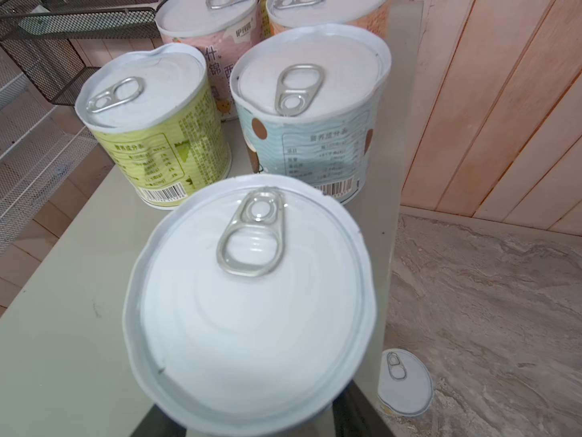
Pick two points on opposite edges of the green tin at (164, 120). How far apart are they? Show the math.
Real size ≈ 6.5 cm
Endpoints: (109, 155), (211, 92)
Size in pixels = √((211 - 109)² + (155 - 92)²) = 120 px
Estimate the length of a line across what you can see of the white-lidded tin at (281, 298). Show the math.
Real size ≈ 6.9 cm
Endpoints: (125, 336), (371, 277)
Size in pixels = √((371 - 125)² + (336 - 277)²) = 253 px
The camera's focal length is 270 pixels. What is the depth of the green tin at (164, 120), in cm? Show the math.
Distance from the camera = focal length · real size / size in pixels = 270 · 6.5 / 120 = 14.6 cm
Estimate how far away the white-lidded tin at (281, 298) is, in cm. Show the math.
Distance from the camera = focal length · real size / size in pixels = 270 · 6.9 / 253 = 7.4 cm
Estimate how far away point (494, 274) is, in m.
0.459
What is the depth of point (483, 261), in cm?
47.3
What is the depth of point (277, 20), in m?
0.160
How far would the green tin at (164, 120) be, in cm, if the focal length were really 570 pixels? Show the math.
Distance from the camera = focal length · real size / size in pixels = 570 · 6.5 / 120 = 30.9 cm
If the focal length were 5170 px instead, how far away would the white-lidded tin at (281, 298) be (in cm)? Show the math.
Distance from the camera = focal length · real size / size in pixels = 5170 · 6.9 / 253 = 141.0 cm
